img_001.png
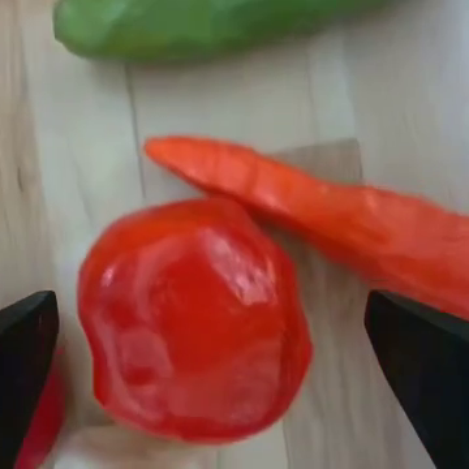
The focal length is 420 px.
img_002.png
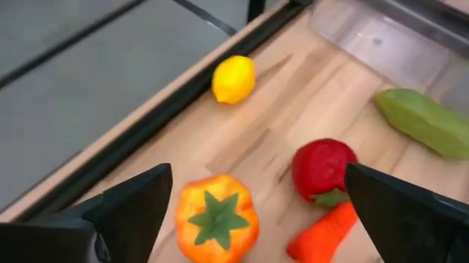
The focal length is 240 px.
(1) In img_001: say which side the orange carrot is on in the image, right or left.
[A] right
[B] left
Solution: A
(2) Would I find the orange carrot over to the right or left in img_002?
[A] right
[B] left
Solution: A
